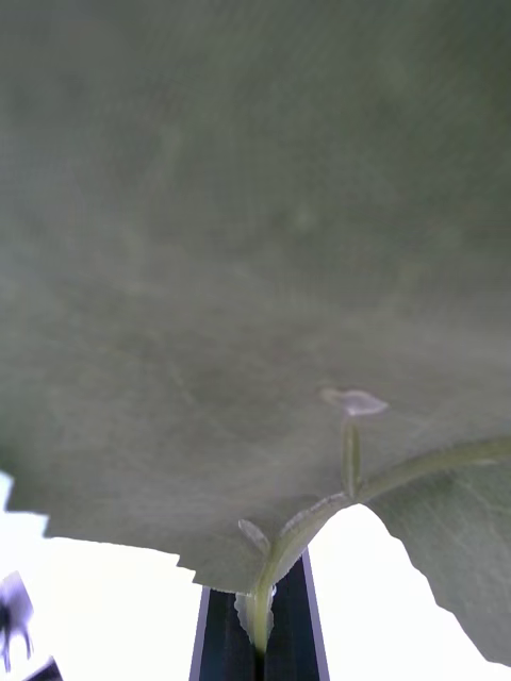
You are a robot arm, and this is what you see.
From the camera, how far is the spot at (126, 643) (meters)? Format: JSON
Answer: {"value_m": 0.310}
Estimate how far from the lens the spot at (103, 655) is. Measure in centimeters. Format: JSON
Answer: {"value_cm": 32.0}
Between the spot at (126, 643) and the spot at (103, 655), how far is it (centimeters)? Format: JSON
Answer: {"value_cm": 2.9}
